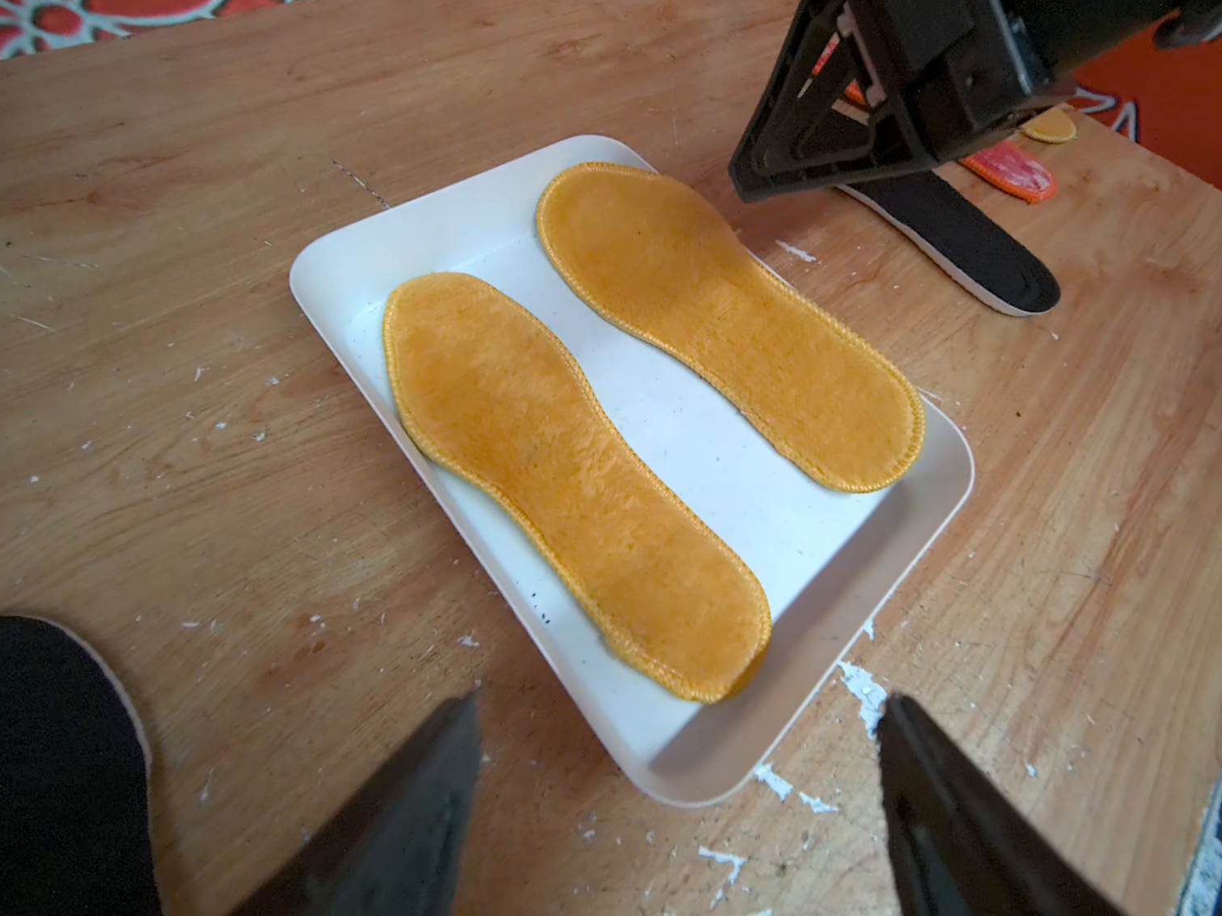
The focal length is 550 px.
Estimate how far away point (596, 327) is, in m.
0.29
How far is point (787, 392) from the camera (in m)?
0.27
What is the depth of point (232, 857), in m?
0.17
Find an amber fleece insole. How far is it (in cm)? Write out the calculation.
Position in the image: (643, 247)
Endpoints: (554, 181), (915, 459)
Span in pixels = sqrt((915 - 554)^2 + (459 - 181)^2) = 456 px
True span ≈ 23.1 cm
Depth = focal length * true span / span in pixels = 550 * 23.1 / 456 = 27.9 cm
